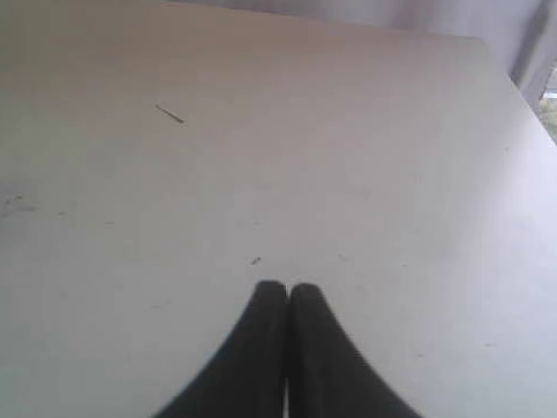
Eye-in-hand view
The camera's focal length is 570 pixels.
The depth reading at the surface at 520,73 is 73 centimetres.
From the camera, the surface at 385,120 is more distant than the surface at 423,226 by 10 centimetres.
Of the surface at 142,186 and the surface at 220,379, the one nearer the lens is the surface at 220,379.
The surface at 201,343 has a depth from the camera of 30 centimetres.
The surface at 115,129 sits 44 centimetres from the camera.
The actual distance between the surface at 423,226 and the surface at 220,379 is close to 32 centimetres.
